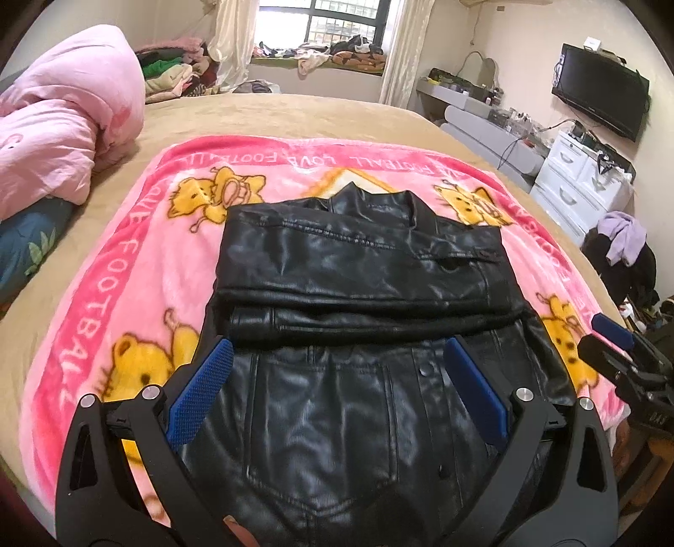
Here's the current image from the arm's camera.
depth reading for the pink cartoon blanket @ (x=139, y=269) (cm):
29.4
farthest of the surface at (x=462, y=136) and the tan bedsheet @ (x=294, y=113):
surface at (x=462, y=136)
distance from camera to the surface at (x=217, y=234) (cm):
36.1
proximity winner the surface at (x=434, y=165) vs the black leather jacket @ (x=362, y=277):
black leather jacket @ (x=362, y=277)
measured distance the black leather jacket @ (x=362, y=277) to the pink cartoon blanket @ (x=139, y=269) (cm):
31.1
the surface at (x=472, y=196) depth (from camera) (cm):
59.2
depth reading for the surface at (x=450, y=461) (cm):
17.2
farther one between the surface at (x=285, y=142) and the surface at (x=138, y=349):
surface at (x=285, y=142)
